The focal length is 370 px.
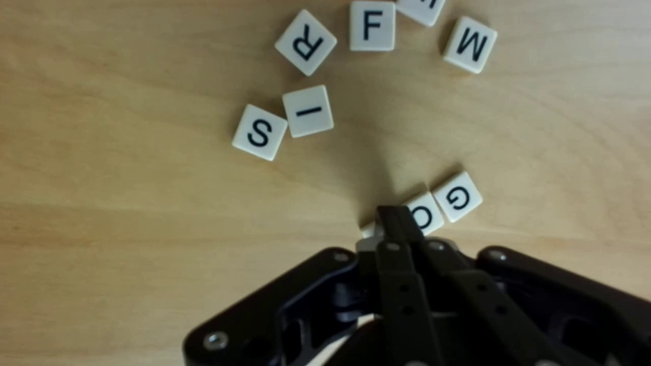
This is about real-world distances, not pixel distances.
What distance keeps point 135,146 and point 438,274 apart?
12.8 centimetres

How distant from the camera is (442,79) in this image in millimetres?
166

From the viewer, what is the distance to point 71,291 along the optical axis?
6.44 inches

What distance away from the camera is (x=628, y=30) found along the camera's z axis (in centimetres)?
17.4

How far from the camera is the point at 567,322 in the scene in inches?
4.04

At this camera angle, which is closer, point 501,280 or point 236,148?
point 501,280

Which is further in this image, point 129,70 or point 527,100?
point 527,100

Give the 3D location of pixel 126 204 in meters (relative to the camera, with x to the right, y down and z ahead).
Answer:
(-0.085, 0.008, 0.159)

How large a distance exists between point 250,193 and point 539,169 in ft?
0.459

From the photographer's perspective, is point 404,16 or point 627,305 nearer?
point 627,305

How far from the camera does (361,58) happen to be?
0.159 meters

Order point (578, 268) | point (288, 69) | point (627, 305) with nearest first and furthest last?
point (627, 305)
point (288, 69)
point (578, 268)

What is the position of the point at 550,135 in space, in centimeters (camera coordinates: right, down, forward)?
(10.7, -2.4, 18.0)

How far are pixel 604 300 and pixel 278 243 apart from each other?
0.121 meters

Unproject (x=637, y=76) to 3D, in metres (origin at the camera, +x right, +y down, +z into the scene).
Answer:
(0.148, -0.052, 0.179)

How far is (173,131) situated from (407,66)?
4.08 inches

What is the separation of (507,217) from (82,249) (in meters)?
0.197

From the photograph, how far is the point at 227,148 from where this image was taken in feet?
0.523

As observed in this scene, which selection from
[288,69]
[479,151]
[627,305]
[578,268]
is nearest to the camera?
[627,305]

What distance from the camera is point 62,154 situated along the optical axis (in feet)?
0.495

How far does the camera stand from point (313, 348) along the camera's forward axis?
0.110 m

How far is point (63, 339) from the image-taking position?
168 mm

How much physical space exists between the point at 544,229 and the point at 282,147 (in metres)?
0.140
